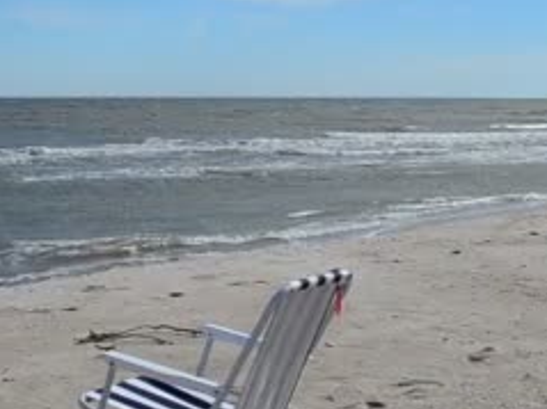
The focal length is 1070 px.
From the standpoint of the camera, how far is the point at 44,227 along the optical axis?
13.5 m

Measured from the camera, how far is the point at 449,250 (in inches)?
414

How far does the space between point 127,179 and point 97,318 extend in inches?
504

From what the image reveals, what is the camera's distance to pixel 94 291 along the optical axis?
8639 millimetres

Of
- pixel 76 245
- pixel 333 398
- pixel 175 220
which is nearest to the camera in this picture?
pixel 333 398

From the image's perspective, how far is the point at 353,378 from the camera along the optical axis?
5.66 m

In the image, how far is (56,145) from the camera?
104ft

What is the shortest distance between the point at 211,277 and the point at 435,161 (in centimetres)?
1725

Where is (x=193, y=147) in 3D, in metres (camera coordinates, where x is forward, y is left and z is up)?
(30.88, 2.32, 1.65)

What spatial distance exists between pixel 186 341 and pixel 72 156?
20447mm

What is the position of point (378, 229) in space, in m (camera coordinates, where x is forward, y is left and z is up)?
(13.24, -1.30, -0.31)

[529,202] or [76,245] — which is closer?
[76,245]

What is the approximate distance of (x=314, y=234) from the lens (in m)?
12.9

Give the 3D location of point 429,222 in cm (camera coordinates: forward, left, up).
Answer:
(1386, -201, -24)

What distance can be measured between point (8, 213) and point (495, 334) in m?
9.57

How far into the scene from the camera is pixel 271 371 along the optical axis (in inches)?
133

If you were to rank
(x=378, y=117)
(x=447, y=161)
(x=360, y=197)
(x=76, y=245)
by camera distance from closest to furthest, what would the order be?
(x=76, y=245) → (x=360, y=197) → (x=447, y=161) → (x=378, y=117)

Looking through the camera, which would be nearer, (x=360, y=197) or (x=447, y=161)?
(x=360, y=197)

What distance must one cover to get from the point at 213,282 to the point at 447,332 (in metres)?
2.69

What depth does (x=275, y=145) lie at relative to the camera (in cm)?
3224

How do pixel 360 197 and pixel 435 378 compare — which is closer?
pixel 435 378

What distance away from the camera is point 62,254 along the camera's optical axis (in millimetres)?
11223

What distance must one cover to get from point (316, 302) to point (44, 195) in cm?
1425
